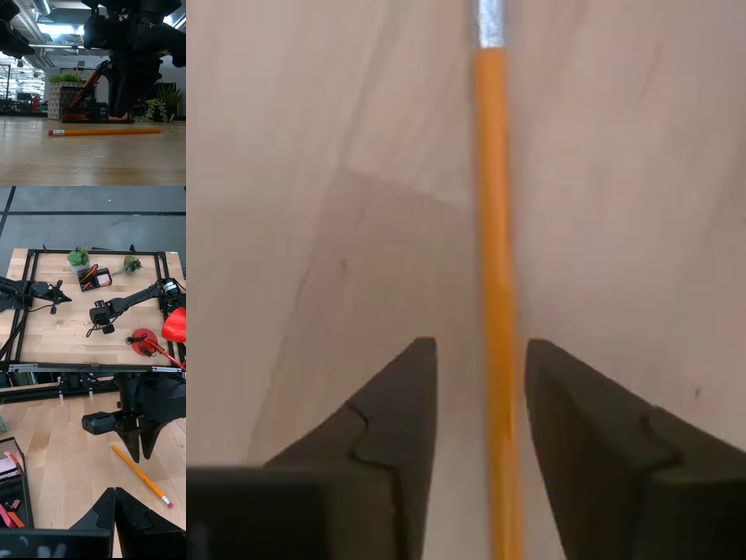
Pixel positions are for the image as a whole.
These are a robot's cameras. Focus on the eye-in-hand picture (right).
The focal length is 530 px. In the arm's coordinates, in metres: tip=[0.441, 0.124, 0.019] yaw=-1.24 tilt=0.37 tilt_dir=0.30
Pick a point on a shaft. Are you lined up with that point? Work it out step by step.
Shaft: at (493, 242)
Going straight down, the gripper lands at: (468, 363)
Gap right in the image ≈ 0.006 m
Gap up in the image ≈ 0.030 m
Image right, in the arm's axes = (cos(yaw), sin(yaw)) = (cos(-1.24), sin(-1.24)) = (0.325, -0.946)
Image up, in the arm's axes = (-sin(yaw), cos(yaw)) = (0.946, 0.325)
Move = gap right · image right + gap up · image up = 0.006 · (0.325, -0.946) + 0.030 · (0.946, 0.325) = (0.030, 0.004) m
Target = tip + move = (0.441, 0.124) + (0.030, 0.004) = (0.471, 0.128) m
Distance to move = √(0.030² + 0.004²) = 0.030 m
Lined up (within 0.02 m)? 0.030 ≥ 0.02, so no
